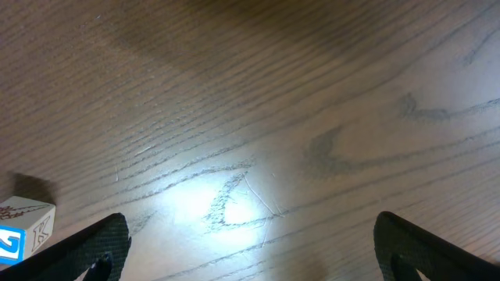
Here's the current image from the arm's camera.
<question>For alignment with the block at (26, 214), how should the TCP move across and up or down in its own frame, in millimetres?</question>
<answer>The sideways and vertical offset from the gripper's axis to the block at (26, 214) is 150 millimetres left and 46 millimetres down.</answer>
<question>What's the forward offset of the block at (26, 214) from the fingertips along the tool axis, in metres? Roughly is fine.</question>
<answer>Something like 0.06 metres.</answer>
